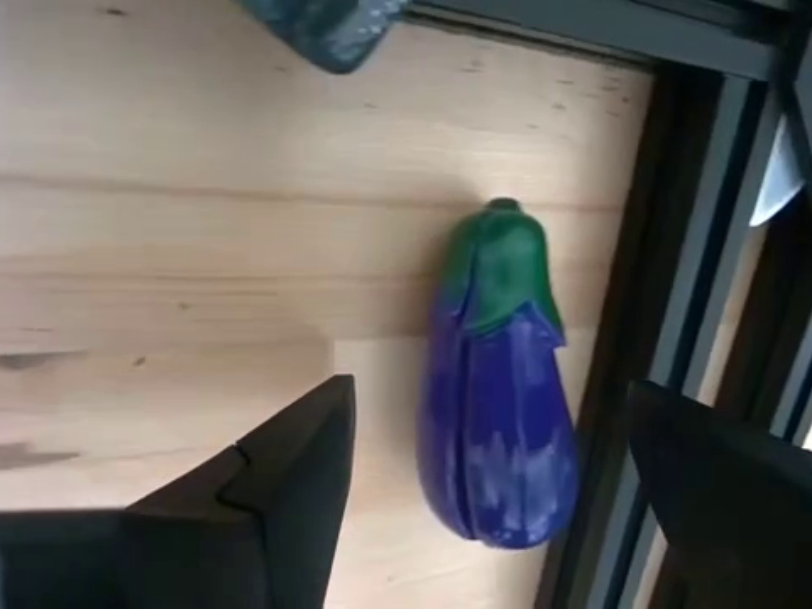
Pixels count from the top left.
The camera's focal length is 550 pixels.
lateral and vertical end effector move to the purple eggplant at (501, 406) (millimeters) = 3 right, 3 down
